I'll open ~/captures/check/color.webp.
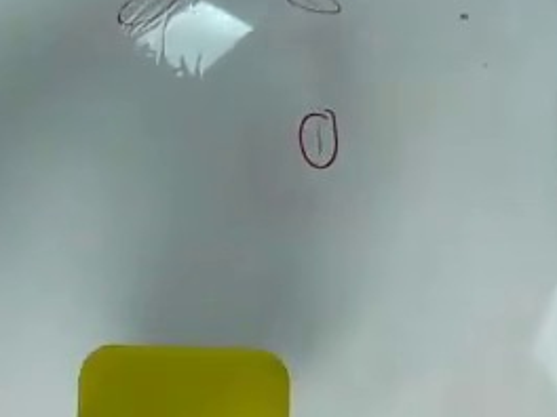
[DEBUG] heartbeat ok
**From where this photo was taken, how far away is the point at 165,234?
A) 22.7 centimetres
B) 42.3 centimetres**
A

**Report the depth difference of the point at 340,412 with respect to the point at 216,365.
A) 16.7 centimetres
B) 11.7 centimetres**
B

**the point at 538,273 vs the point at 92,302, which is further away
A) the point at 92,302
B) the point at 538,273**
B

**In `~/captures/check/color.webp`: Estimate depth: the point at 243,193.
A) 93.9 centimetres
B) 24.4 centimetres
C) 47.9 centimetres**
B

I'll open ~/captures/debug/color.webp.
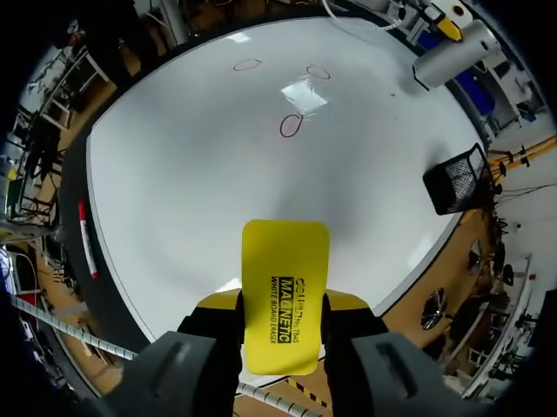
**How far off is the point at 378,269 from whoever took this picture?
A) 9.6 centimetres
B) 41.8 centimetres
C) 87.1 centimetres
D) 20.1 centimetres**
D

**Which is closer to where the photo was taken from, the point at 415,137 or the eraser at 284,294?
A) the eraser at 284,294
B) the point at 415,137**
A

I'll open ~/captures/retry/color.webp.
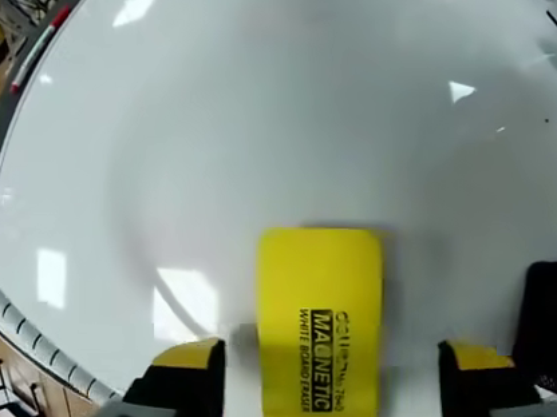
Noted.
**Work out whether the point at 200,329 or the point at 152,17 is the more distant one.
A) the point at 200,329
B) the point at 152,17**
B

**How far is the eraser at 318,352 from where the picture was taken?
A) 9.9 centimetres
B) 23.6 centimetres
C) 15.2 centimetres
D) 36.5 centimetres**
A

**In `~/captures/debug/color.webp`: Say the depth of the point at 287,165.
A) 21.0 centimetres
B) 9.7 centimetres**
A

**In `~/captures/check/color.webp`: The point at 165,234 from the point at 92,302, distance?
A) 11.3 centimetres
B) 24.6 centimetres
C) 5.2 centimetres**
C

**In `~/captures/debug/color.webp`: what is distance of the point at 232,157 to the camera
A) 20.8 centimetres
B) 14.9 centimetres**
A

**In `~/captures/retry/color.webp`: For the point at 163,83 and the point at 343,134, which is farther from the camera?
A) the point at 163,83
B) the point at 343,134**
A

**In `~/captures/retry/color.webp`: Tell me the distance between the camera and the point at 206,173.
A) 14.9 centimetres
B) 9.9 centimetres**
A

